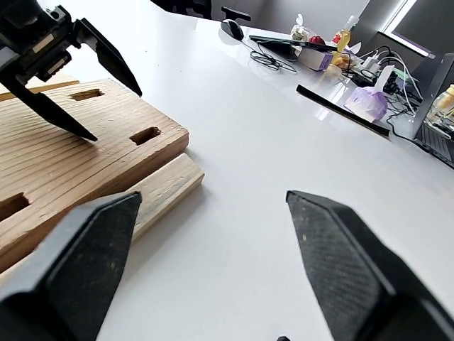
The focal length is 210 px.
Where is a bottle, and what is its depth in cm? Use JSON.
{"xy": [342, 38], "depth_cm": 81.9}
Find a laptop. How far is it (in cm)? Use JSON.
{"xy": [430, 141], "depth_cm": 61.9}
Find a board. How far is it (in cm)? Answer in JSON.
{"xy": [171, 184], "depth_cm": 20.0}
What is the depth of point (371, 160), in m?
0.434
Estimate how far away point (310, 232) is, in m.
0.080
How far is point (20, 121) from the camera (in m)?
0.184
